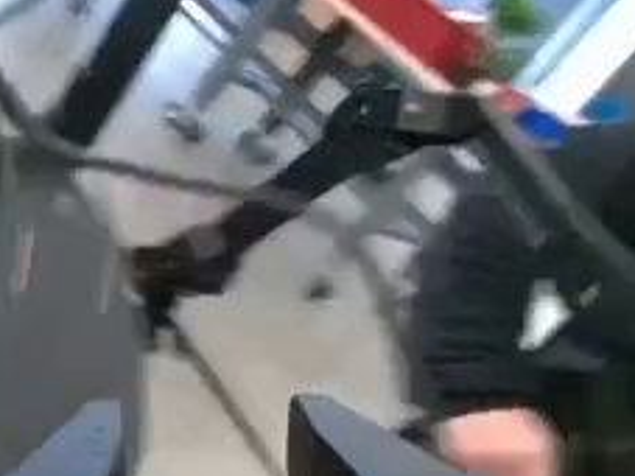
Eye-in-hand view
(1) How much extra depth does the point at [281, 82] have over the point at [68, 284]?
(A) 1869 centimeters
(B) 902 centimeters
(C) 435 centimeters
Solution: (C)
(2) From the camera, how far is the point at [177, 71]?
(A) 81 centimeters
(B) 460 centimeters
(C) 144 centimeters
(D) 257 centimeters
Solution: (B)
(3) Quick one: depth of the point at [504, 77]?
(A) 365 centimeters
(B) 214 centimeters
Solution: (A)
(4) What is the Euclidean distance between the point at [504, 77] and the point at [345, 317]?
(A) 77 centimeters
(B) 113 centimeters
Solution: (B)
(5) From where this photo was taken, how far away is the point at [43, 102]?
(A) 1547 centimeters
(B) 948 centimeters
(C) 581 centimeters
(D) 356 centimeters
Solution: (D)
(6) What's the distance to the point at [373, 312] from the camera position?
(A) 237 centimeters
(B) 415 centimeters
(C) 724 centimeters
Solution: (B)
